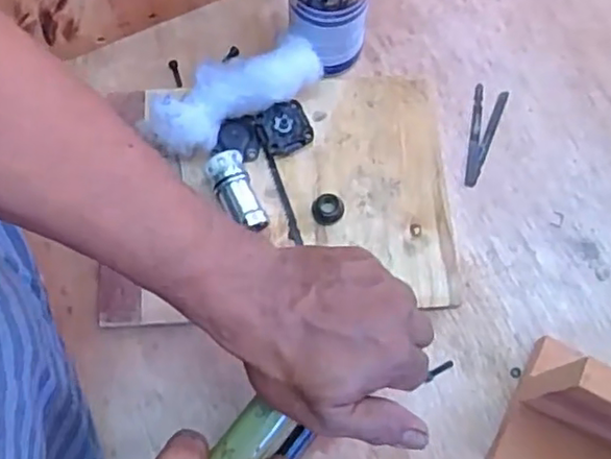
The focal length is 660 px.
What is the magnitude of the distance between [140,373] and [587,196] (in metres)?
0.39

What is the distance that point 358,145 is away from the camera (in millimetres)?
558

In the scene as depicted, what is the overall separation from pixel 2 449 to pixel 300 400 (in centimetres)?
14.4

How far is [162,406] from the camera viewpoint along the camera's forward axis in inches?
19.56

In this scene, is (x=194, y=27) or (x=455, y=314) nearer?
(x=455, y=314)

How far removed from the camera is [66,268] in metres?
0.53

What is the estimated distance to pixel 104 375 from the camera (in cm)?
50.6

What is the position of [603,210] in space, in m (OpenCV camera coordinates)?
(0.244, -0.016, 0.548)

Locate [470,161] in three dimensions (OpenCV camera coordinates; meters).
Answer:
(0.140, -0.058, 0.563)

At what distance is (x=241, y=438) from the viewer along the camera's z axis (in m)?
0.38

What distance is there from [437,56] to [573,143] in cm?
13.9

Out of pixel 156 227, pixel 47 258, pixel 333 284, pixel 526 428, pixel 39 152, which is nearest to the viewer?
pixel 39 152

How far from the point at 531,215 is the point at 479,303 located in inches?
3.46

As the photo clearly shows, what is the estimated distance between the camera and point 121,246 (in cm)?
31.7

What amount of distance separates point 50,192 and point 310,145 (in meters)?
0.29

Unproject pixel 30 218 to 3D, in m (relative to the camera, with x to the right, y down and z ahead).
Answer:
(-0.130, -0.005, 0.306)

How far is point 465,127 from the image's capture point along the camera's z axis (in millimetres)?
572

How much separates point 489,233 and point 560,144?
0.10 meters

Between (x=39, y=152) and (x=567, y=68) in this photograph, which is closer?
(x=39, y=152)

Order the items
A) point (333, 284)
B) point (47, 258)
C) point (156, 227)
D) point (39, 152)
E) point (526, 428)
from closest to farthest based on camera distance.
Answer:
point (39, 152) < point (156, 227) < point (333, 284) < point (526, 428) < point (47, 258)

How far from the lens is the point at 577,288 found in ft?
1.74

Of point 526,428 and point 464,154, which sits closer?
point 526,428

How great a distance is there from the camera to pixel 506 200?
0.55 meters
